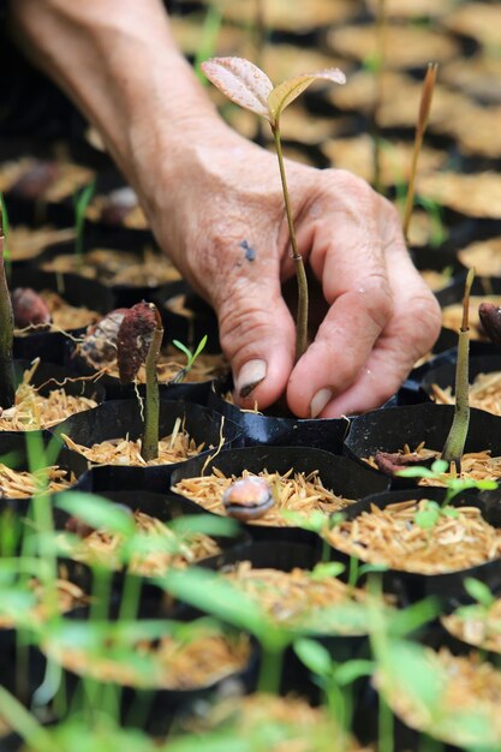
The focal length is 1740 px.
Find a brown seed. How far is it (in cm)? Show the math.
Position in the image: (248, 499)
Edges: (225, 507), (270, 490)
Span in the image = √((270 − 225)² + (507 − 490)²) = 48 px
Physical span ≈ 2.2 cm
Depth = focal length × physical span ÷ span in the image = 1740 × 2.2 ÷ 48 = 79.8 cm
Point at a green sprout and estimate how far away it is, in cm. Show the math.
Position in the image: (270, 108)
Edges: (251, 63), (304, 351)
Span in the image = √((304 − 251)² + (351 − 63)²) = 293 px
Physical span ≈ 13.5 cm
Depth = focal length × physical span ÷ span in the image = 1740 × 13.5 ÷ 293 = 80.2 cm
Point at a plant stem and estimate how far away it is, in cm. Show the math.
Position in the image: (296, 256)
Edges: (276, 124), (298, 359)
Span in the image = √((298 − 276)² + (359 − 124)²) = 236 px
Physical span ≈ 11.8 cm
Depth = focal length × physical span ÷ span in the image = 1740 × 11.8 ÷ 236 = 87.0 cm
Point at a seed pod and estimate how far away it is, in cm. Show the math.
Position in the image: (135, 339)
Edges: (123, 383), (144, 302)
Span in the image = √((144 − 123)² + (383 − 302)²) = 84 px
Physical span ≈ 4.2 cm
Depth = focal length × physical span ÷ span in the image = 1740 × 4.2 ÷ 84 = 87.0 cm
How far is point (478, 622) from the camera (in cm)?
74.3
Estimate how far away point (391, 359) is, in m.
0.885
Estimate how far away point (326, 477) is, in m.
0.839
